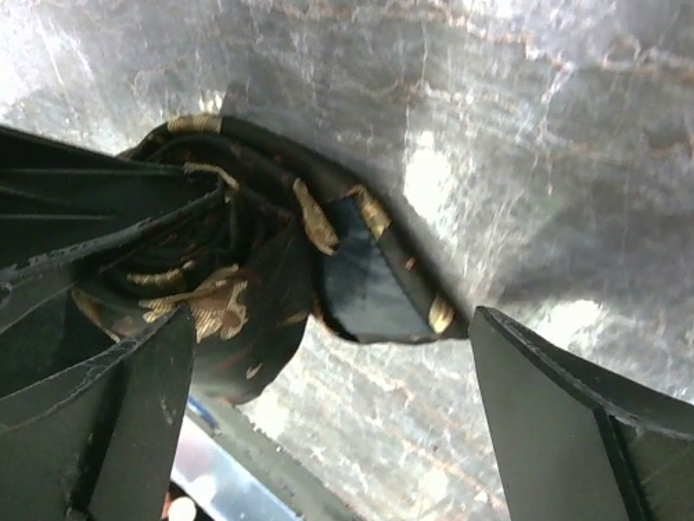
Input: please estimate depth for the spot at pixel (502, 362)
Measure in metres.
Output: 0.122 metres
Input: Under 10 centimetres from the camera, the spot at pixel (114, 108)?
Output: no
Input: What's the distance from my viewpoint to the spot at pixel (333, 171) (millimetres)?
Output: 159 millimetres
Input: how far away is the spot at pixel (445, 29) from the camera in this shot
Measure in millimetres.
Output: 111 millimetres
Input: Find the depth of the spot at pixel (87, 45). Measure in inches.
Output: 8.2 inches
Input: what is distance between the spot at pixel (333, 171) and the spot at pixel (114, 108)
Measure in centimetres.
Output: 12.5 centimetres
